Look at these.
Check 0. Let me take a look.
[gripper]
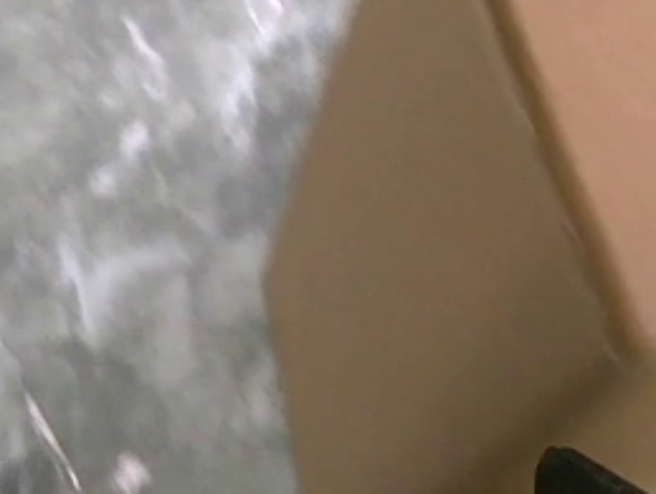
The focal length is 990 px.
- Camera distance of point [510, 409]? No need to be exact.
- It's roughly 10 centimeters from the lens.
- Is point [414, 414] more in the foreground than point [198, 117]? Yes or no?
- yes
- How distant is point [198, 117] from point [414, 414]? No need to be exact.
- The distance is about 10 centimeters.
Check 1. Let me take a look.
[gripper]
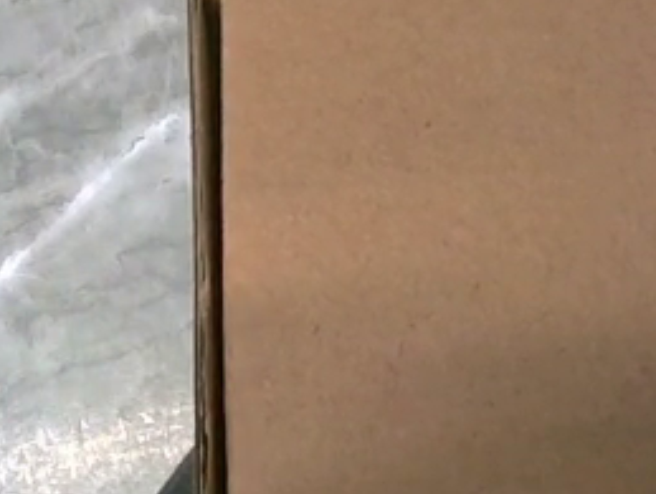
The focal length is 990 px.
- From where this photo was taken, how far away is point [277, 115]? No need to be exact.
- I'd estimate 10 centimeters.
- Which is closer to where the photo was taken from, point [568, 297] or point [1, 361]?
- Point [568, 297], by the look of it.
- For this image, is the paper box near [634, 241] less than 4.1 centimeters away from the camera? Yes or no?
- no
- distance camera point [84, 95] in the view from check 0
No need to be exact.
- Close to 20 centimeters.
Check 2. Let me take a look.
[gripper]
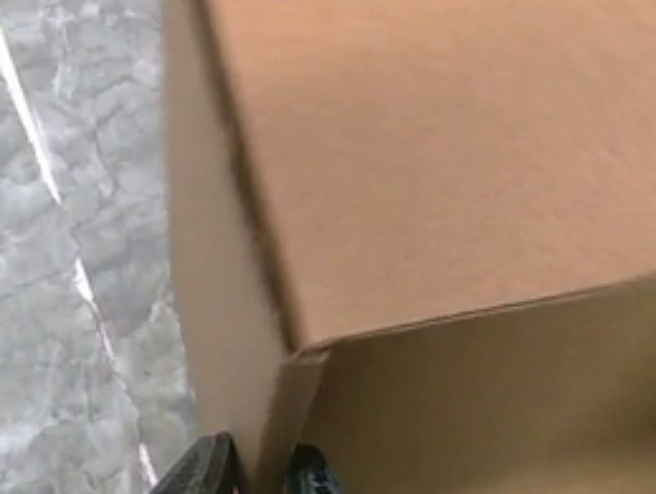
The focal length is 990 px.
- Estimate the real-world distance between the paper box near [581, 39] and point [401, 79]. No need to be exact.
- It's about 2 centimeters.
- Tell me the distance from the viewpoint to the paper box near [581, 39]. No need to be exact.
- 11 centimeters, roughly.
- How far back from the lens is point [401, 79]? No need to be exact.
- Approximately 10 centimeters.
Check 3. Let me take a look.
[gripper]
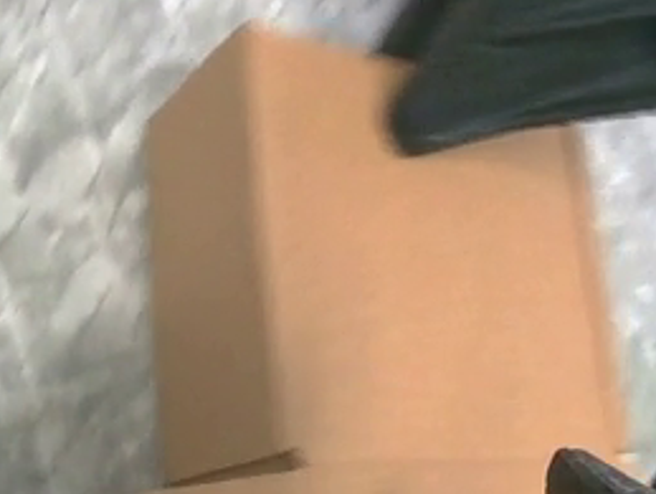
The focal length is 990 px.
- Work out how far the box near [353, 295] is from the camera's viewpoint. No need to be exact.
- About 22 centimeters.
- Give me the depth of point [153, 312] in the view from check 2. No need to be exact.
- About 20 centimeters from the camera.
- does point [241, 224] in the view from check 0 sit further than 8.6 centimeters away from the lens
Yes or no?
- yes
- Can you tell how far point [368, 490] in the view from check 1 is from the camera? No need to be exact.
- 8 centimeters, roughly.
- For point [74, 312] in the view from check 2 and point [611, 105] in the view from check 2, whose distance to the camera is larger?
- I'd go with point [74, 312] in the view from check 2.
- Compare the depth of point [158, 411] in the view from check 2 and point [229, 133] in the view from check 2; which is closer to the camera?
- Looks like point [229, 133] in the view from check 2.
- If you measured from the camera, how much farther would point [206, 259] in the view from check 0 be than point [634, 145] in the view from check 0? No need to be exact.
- Point [206, 259] in the view from check 0 is farther by 10 centimeters.
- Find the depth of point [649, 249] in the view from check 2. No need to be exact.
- It's 10 centimeters away.
